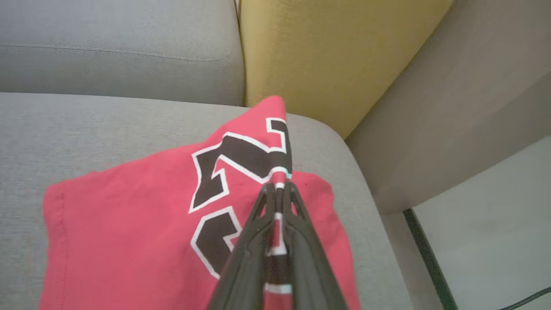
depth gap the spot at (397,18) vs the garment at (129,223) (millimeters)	136
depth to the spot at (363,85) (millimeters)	435
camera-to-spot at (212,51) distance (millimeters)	452
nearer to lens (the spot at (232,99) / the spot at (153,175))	spot at (153,175)
